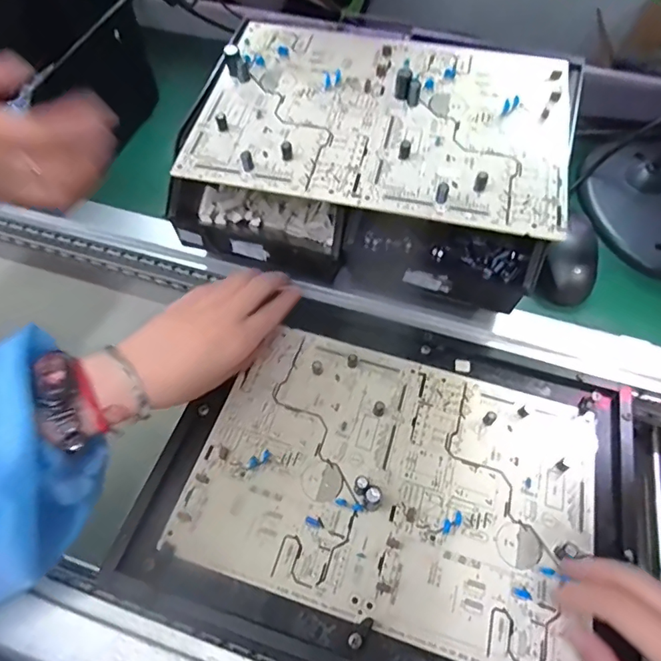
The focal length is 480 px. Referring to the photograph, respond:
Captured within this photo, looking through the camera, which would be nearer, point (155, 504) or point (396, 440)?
point (155, 504)

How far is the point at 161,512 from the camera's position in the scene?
13.32 inches

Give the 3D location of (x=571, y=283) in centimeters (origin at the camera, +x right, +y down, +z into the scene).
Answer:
(22.1, -4.3, 43.8)

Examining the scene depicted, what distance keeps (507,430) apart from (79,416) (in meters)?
0.31

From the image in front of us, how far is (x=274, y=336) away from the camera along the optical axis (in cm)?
42.5

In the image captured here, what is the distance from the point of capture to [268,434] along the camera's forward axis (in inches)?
14.77

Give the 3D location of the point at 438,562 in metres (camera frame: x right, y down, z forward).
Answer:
(0.074, 0.159, 0.327)

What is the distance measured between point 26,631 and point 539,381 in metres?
0.41

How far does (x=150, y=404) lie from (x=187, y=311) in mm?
70

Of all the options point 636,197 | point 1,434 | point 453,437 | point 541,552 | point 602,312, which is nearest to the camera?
point 1,434

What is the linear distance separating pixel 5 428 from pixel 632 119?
60.8cm

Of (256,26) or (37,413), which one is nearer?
(37,413)

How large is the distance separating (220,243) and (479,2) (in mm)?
1615

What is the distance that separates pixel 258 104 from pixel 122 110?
9.83 inches

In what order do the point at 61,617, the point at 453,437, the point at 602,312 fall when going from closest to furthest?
the point at 61,617, the point at 453,437, the point at 602,312

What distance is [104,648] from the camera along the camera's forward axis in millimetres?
288

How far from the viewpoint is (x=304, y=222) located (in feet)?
1.51

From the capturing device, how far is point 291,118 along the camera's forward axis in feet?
1.27

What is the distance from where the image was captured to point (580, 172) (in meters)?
0.51

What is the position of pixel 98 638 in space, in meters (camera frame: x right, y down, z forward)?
(-0.141, 0.188, 0.291)

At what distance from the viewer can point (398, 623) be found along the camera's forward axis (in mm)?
306

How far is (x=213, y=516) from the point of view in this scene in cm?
34.1
